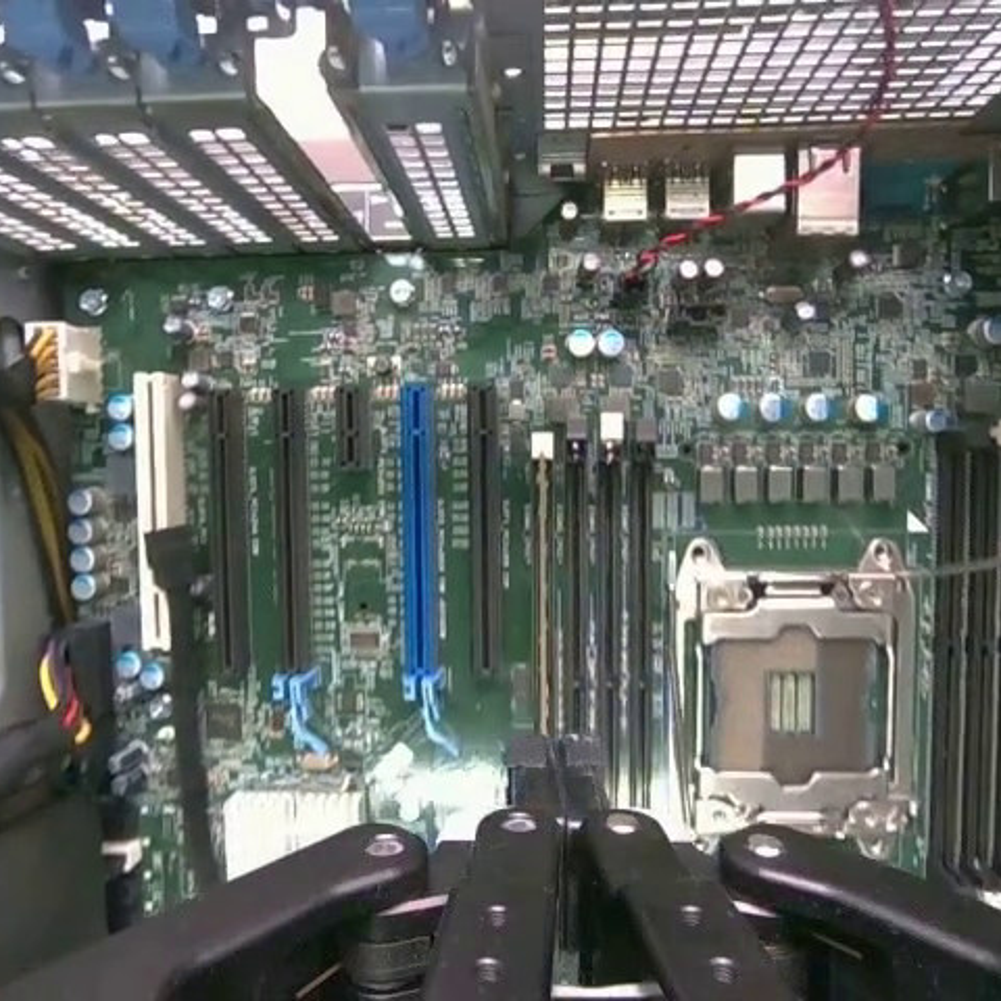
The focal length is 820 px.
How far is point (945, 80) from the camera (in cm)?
18.8
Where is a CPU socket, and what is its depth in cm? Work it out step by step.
Position in the image: (793, 657)
Endpoints: (678, 697), (914, 697)
Size in pixels = 914 - 678 = 236 px
True size ~ 7.3 cm
Distance = focal length * true size / size in pixels = 820 * 7.3 / 236 = 25.4 cm
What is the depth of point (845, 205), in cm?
22.1
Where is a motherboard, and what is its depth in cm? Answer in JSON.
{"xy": [547, 484], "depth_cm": 25.4}
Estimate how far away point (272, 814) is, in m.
0.259
